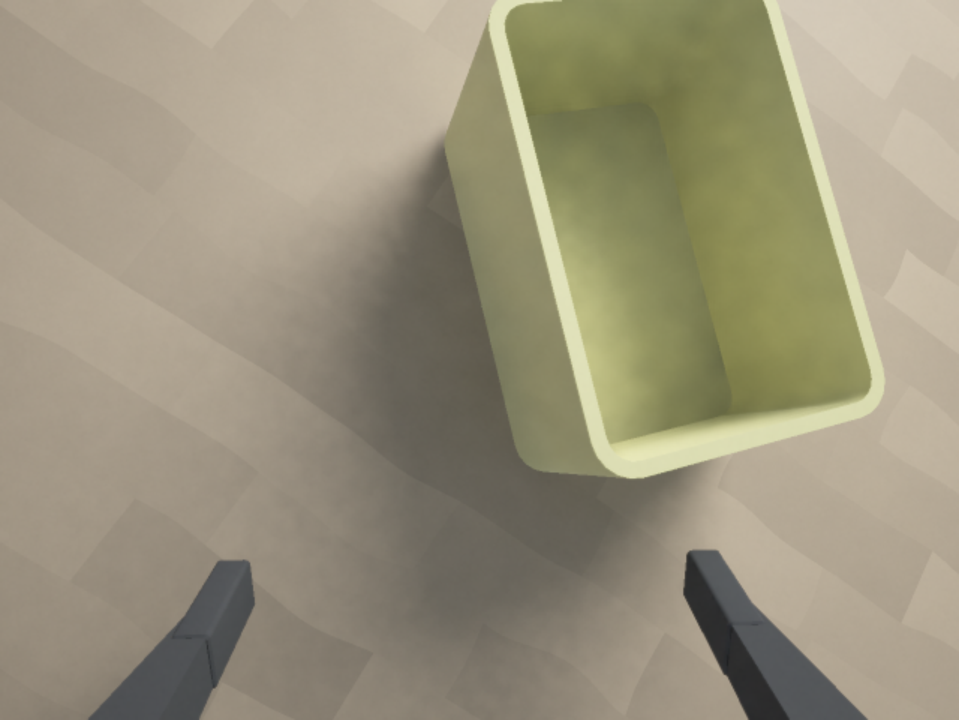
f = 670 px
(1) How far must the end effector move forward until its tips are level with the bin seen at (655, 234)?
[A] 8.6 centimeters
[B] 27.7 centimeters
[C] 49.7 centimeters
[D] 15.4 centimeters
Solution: [A]
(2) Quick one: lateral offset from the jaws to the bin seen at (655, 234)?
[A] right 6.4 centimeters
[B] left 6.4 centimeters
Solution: [A]
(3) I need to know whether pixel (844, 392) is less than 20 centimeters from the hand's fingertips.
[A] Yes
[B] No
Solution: [A]
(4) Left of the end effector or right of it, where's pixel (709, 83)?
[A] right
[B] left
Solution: [A]
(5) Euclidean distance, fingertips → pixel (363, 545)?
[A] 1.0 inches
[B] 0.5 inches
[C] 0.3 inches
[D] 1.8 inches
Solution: [D]
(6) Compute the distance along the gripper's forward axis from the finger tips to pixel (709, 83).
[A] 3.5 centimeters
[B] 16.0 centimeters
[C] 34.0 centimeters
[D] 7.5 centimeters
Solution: [D]
